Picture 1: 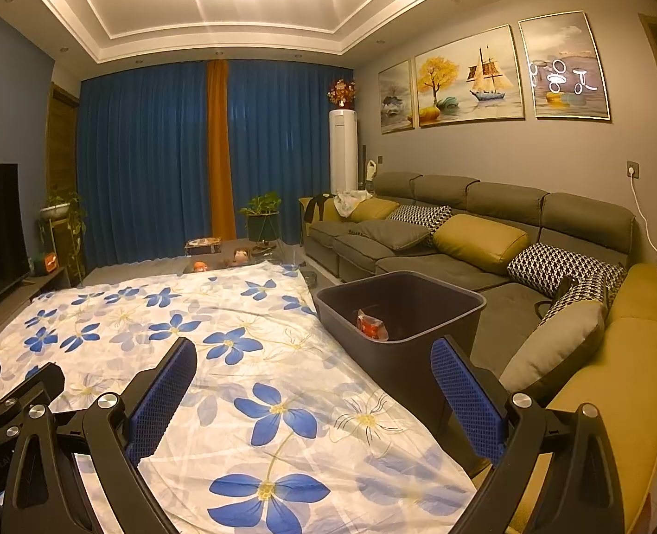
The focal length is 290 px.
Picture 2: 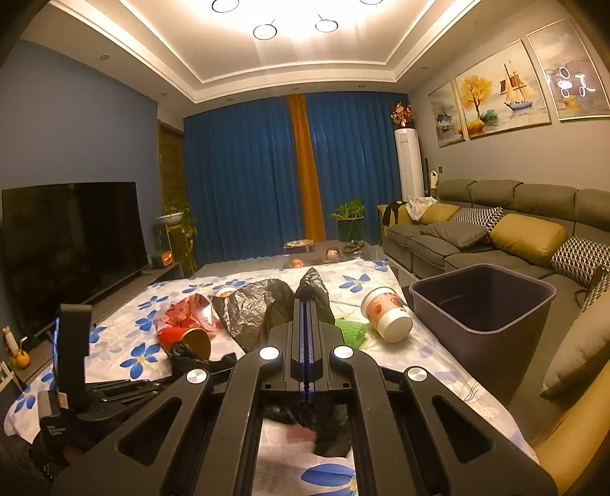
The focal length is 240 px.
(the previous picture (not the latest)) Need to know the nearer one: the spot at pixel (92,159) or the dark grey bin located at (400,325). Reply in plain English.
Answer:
The dark grey bin located at (400,325) is closer.
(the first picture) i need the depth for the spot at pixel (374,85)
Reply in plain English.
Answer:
Approximately 2.99 meters.
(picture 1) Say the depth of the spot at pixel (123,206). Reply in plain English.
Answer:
Close to 2.68 meters.
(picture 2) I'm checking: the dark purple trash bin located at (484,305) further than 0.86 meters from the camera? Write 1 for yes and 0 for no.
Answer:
0
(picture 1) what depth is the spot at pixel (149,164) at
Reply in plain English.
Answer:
I'd estimate 2.68 meters.
